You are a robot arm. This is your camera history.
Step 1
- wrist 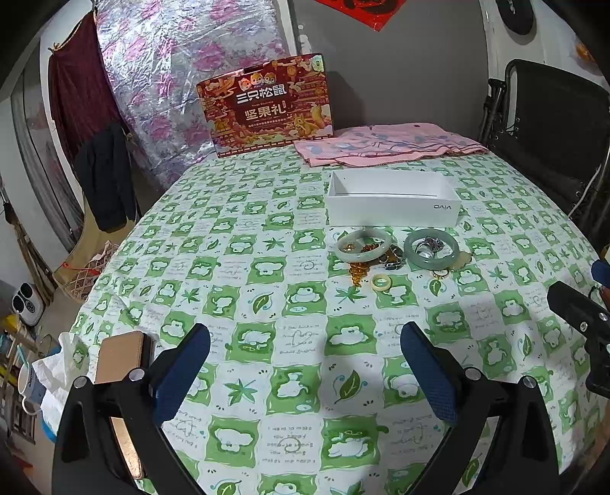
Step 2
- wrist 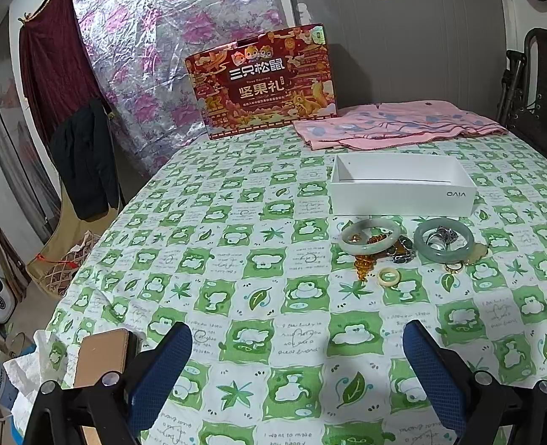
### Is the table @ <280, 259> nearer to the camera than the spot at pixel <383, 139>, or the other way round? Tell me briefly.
The table @ <280, 259> is in front.

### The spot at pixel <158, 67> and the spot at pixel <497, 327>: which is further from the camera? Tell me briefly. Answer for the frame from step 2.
the spot at pixel <158, 67>

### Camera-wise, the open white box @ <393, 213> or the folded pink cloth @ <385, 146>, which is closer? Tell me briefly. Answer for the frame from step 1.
The closer one is the open white box.

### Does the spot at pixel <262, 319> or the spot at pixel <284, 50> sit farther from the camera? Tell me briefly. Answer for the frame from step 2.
That's the spot at pixel <284, 50>.

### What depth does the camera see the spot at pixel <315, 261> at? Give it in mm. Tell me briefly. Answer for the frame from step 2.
It's roughly 268 millimetres from the lens.

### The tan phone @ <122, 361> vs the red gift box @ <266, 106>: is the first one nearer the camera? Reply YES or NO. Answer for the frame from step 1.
YES

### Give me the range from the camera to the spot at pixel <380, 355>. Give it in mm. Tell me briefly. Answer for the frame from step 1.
Approximately 180 millimetres.

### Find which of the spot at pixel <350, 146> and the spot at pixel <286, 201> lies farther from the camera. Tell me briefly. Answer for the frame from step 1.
I'd go with the spot at pixel <350, 146>.

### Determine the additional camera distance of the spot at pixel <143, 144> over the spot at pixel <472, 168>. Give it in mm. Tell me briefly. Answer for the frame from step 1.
The spot at pixel <143, 144> sits 329 millimetres further back.

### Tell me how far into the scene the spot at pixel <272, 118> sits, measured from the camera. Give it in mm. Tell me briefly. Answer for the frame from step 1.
About 609 millimetres from the camera.

